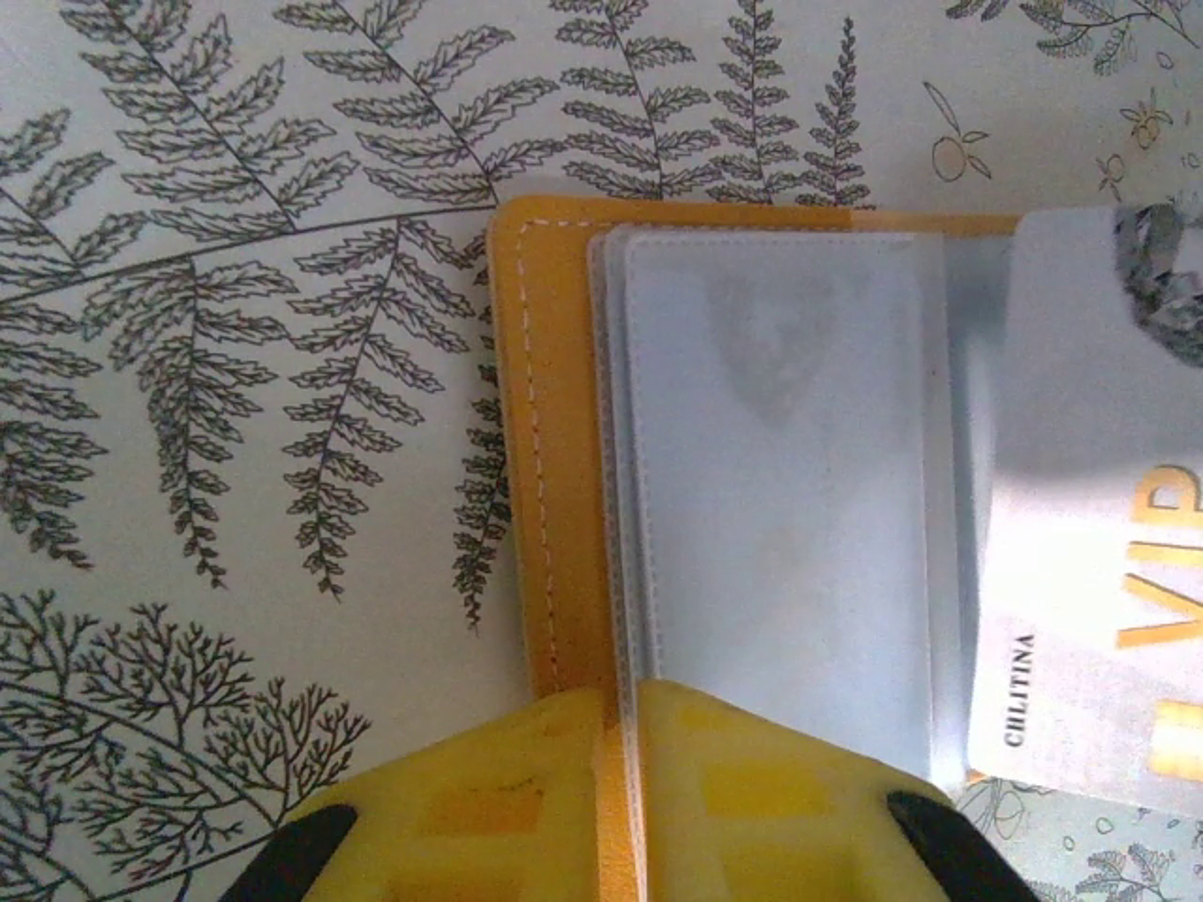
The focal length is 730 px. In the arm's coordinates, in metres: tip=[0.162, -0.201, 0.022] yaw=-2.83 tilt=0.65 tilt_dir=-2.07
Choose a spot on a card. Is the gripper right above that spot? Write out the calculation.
Card: pixel (1109, 566)
Where the gripper would land: (587, 696)
Gap right in the image ≈ 0.065 m
Gap up in the image ≈ 0.017 m
Image right, in the arm's axes = (cos(yaw), sin(yaw)) = (cos(-2.83), sin(-2.83)) = (-0.952, -0.307)
Image up, in the arm's axes = (-sin(yaw), cos(yaw)) = (0.307, -0.952)
Move = gap right · image right + gap up · image up = 0.065 · (-0.952, -0.307) + 0.017 · (0.307, -0.952) = (-0.057, -0.036) m
New position = tip + move = (0.162, -0.201) + (-0.057, -0.036) = (0.105, -0.237) m
Length of the move = √((-0.057)² + (-0.036)²) = 0.067 m
Lined up (within 0.02 m)? 0.067 ≥ 0.02, so no
